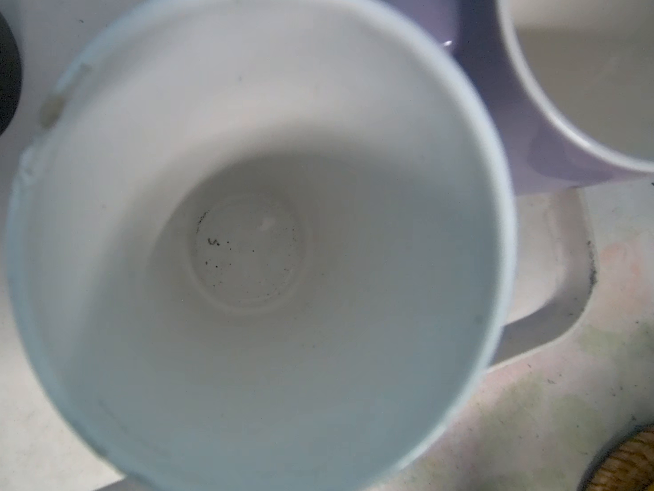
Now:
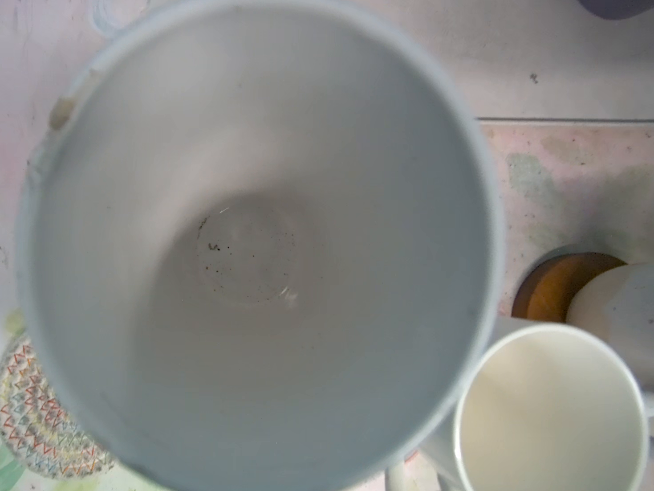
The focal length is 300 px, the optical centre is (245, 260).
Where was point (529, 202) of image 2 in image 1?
[387, 485]
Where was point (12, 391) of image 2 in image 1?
out of view
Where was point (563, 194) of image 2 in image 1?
[431, 454]
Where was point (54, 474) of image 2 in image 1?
out of view
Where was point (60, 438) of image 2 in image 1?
out of view
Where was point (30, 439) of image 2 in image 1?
out of view
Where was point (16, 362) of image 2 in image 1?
out of view
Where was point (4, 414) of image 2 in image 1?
out of view
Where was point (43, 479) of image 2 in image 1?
out of view
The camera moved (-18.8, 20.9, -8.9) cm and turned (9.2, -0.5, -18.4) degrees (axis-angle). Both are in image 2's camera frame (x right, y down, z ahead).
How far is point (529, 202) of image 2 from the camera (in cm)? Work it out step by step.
Same point in image 1: (387, 485)
Lens distortion: small, but non-square pixels can throw off triangulation
Depth by eye ≈ 23.8 cm
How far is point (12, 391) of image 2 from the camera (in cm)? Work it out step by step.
Same point in image 1: out of view, so can't triangulate
Depth by eye ≈ 20.6 cm
